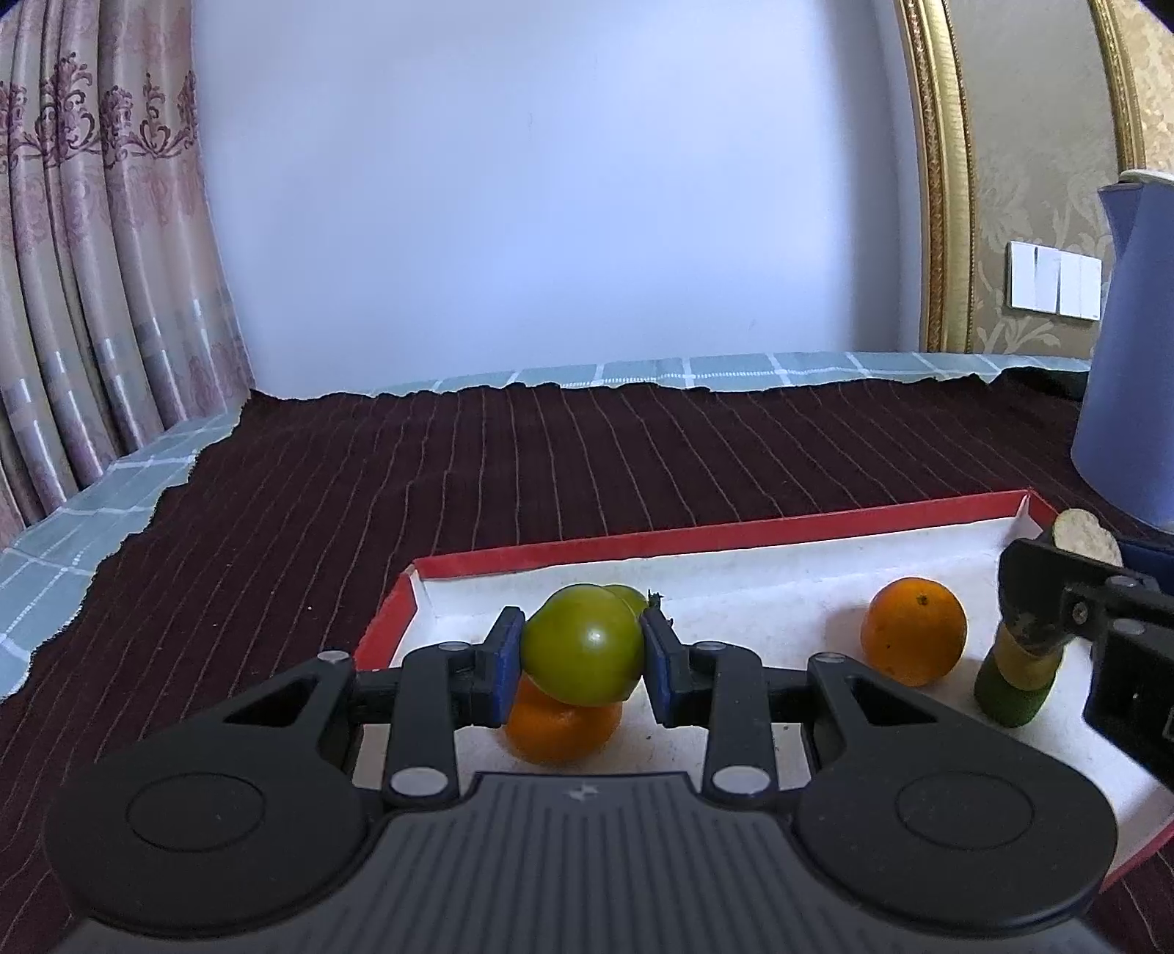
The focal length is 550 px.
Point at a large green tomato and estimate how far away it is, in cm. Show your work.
Pixel: (580, 643)
Endpoints: (582, 584), (582, 705)
Size in pixels = 705 - 584 = 121 px
Actual size: about 3.1 cm
Depth = focal length * actual size / size in pixels = 550 * 3.1 / 121 = 14.1 cm
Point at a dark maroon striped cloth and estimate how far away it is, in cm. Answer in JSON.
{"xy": [258, 564], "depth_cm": 30.8}
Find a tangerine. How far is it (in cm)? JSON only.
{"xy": [915, 624], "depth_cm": 16.7}
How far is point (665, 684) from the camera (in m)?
0.104
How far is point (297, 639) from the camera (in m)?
0.245
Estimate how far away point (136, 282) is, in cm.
71.3
